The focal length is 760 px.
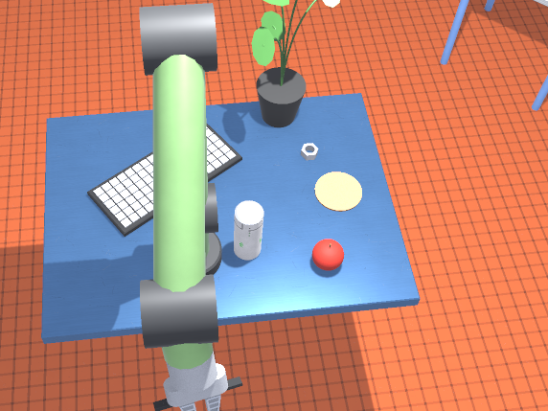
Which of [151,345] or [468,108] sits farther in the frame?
[468,108]

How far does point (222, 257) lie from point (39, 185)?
1282 millimetres

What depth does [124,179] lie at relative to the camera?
152.6cm

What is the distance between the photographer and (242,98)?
2.79 metres

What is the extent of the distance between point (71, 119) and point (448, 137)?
5.061 feet

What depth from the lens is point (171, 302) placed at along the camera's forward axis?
937mm

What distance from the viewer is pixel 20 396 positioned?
83.27 inches

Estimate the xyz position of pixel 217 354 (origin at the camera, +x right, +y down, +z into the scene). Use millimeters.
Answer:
(-165, 441, 2223)

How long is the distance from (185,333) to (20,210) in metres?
1.69

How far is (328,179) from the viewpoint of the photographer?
157.2 cm

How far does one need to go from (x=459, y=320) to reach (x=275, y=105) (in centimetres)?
110.1

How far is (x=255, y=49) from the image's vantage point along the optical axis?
54.69 inches

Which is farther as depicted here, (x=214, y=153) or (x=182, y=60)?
(x=214, y=153)

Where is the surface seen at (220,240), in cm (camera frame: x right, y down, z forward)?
(-10.4, 6.9, 147.8)

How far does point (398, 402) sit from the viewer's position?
2.18m

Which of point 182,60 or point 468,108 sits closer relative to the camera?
point 182,60

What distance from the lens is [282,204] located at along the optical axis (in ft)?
5.04
